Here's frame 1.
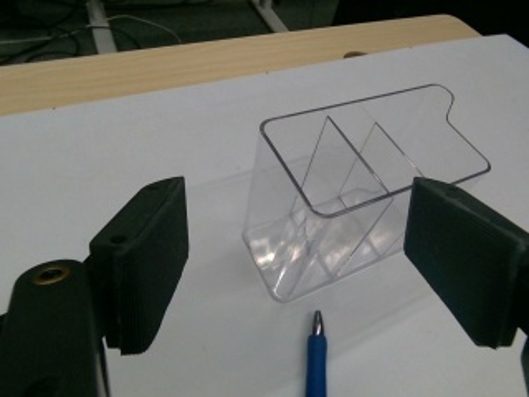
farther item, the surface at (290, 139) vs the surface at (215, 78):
surface at (215, 78)
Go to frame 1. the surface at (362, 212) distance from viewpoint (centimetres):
16.1
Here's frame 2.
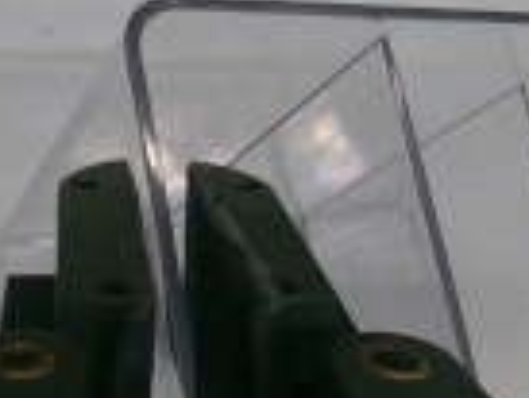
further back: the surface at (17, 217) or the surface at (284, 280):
surface at (17, 217)
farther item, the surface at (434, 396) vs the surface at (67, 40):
surface at (67, 40)
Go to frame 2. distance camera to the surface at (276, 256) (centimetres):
9.1
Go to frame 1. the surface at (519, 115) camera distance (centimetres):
38.6
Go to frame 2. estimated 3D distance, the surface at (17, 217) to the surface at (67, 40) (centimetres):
5.5
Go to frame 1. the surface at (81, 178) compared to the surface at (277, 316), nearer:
surface at (277, 316)
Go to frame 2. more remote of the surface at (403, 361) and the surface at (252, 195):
surface at (252, 195)
